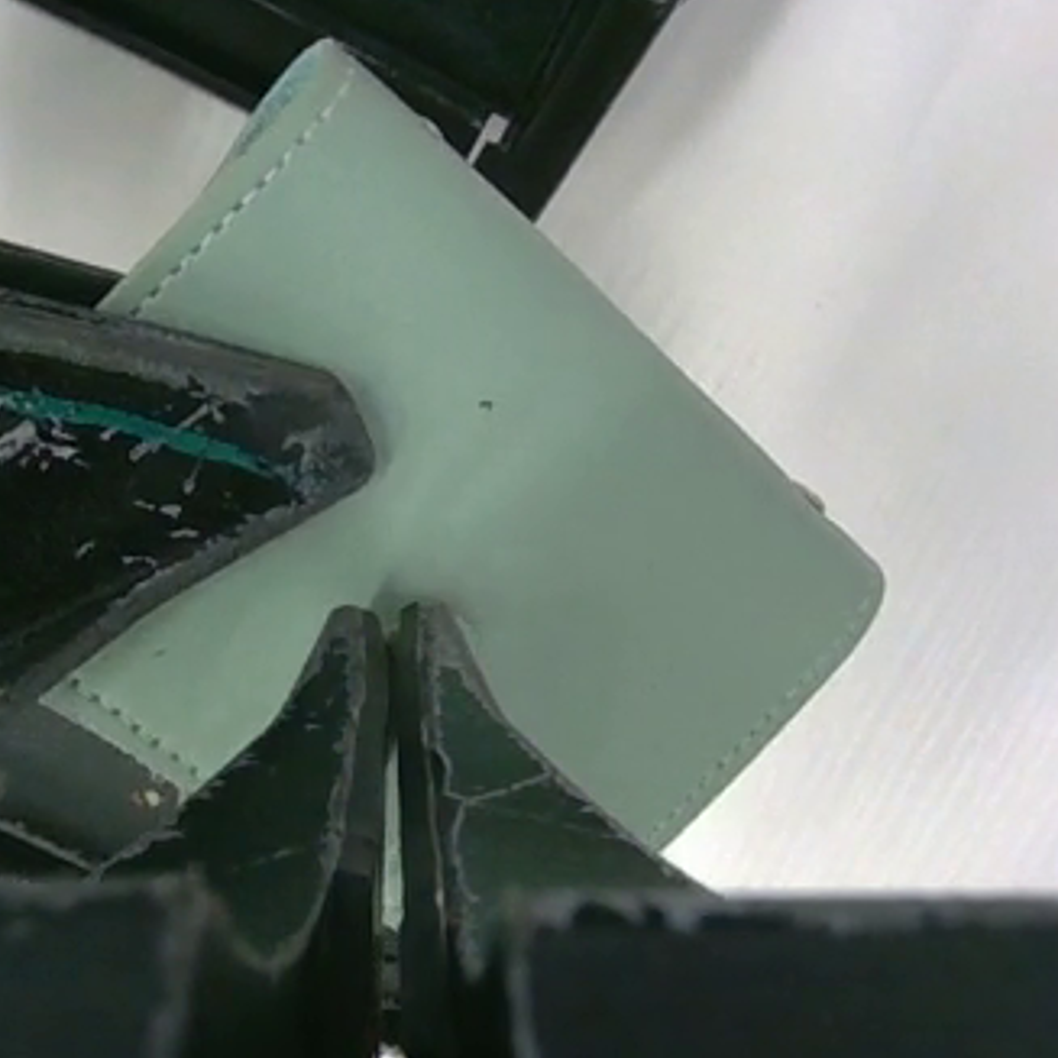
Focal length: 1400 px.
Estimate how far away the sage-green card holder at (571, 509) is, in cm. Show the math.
True size: about 7.2 cm
Edge pixels: (182, 780), (617, 310)
Size in the image = sqrt((617 - 182)^2 + (780 - 310)^2) = 640 px
Distance from the camera = focal length * true size / size in the image = 1400 * 7.2 / 640 = 15.8 cm
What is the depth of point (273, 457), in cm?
14.2
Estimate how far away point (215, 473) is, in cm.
14.0
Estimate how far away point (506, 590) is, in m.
0.162
